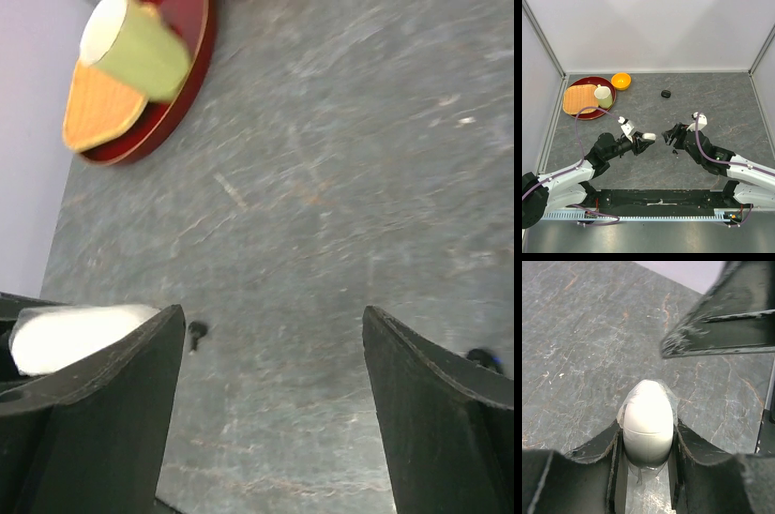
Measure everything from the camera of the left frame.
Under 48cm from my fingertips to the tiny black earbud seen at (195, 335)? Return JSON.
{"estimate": true}
